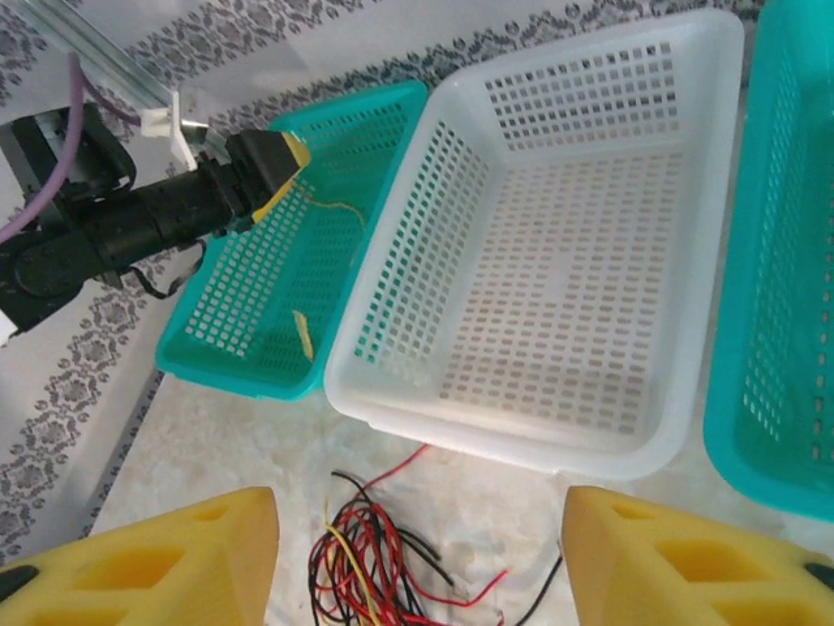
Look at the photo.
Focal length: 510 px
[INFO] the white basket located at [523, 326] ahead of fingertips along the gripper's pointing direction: 333 mm
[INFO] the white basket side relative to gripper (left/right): Right
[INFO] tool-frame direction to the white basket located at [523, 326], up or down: Down
